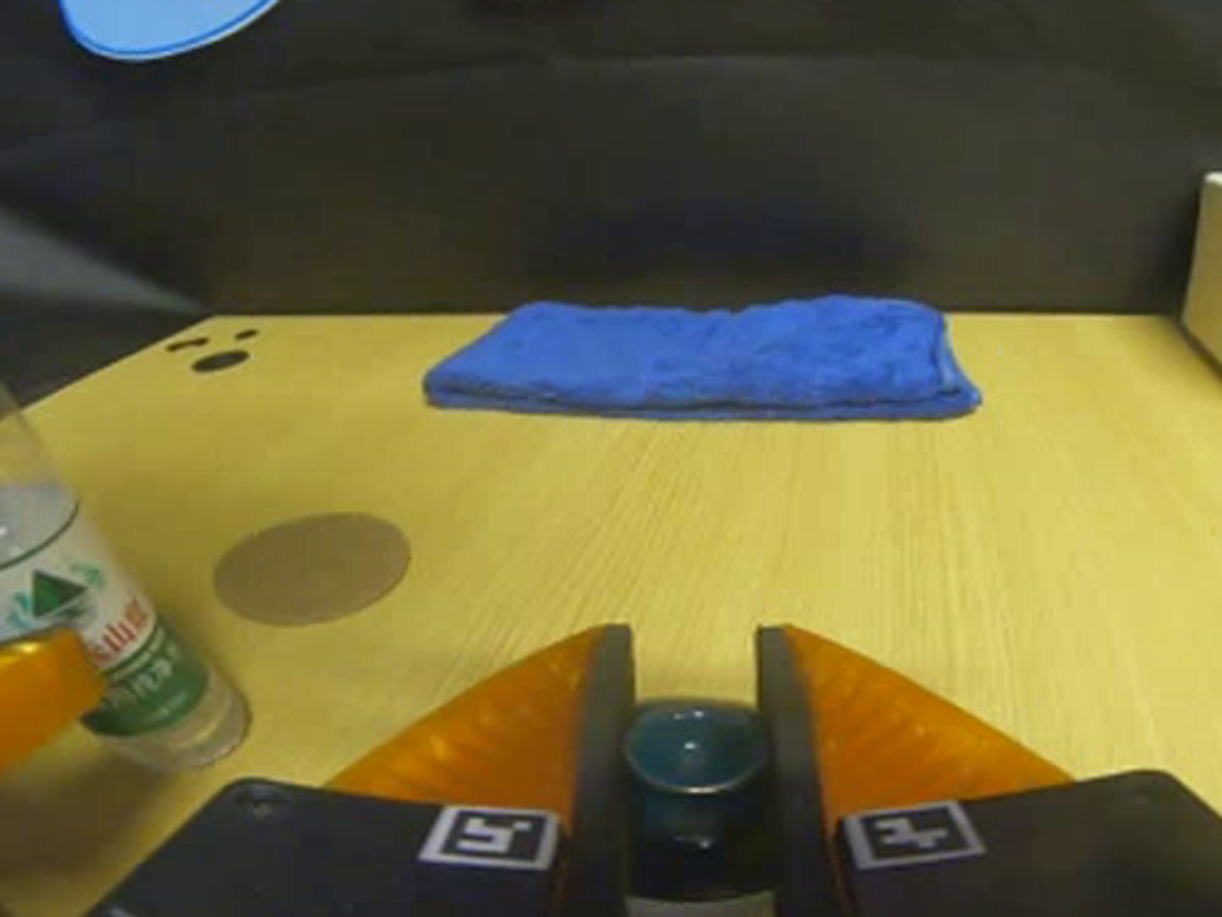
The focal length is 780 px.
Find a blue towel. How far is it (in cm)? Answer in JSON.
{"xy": [819, 355], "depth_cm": 54.3}
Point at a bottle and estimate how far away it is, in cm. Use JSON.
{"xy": [59, 570], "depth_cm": 17.1}
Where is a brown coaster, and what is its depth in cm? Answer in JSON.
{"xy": [309, 570], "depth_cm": 35.9}
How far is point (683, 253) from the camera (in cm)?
65.5
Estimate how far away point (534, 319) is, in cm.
67.3
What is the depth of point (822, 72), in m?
0.551
